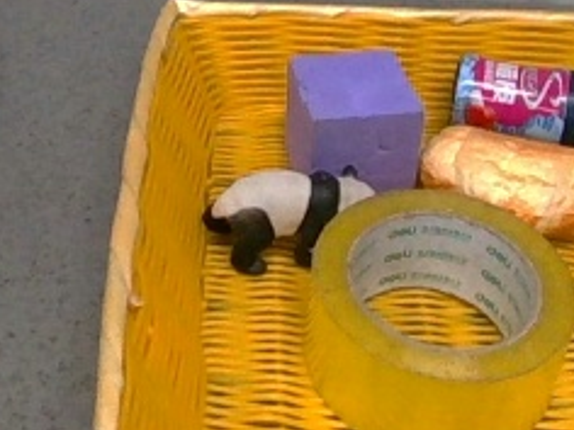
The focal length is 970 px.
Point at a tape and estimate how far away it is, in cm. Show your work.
Pixel: (431, 399)
Endpoints: (307, 323), (572, 323)
Apparent span = 572 − 307 = 265 px
True span ≈ 10.7 cm
Distance = focal length × true span / apparent span = 970 × 10.7 / 265 = 39.2 cm
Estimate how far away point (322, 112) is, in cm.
47.9
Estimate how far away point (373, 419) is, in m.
0.39
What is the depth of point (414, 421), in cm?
38.1
